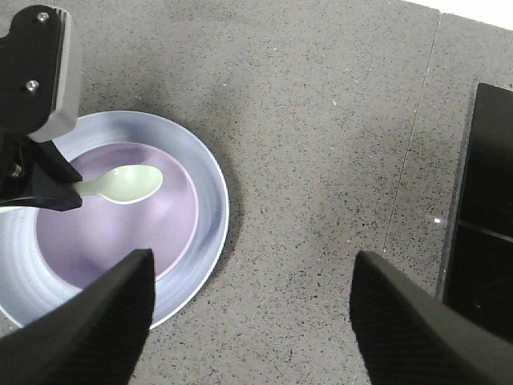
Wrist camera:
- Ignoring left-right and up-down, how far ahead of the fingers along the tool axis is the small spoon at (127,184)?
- approximately 202 mm
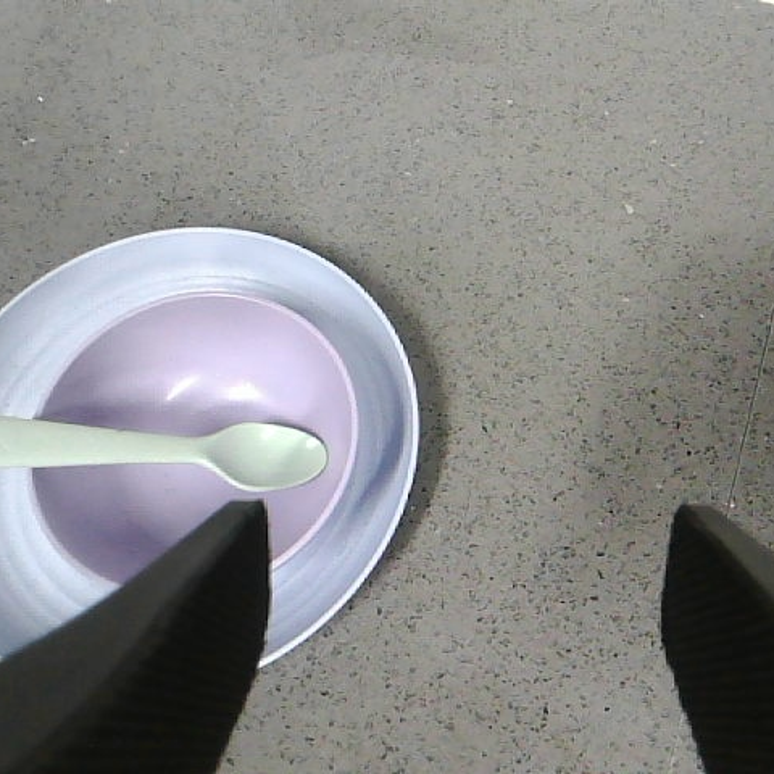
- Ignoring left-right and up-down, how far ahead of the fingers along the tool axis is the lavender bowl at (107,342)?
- approximately 237 mm
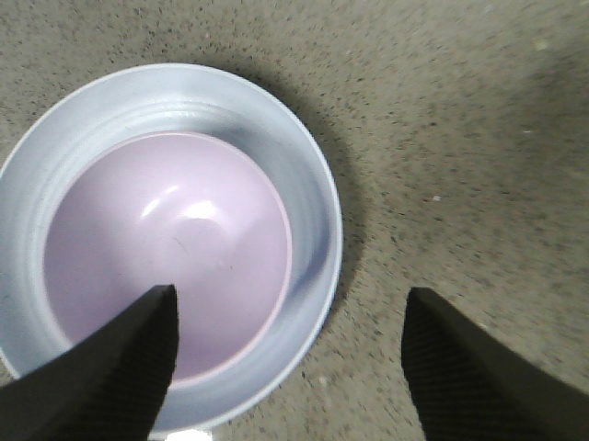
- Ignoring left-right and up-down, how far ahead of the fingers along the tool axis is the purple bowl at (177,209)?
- approximately 159 mm
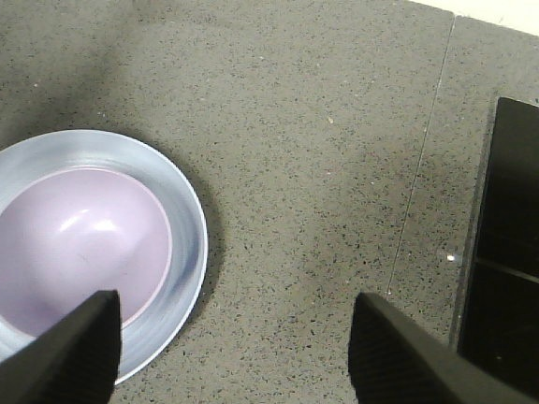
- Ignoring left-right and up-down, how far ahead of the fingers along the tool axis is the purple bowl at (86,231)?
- approximately 247 mm
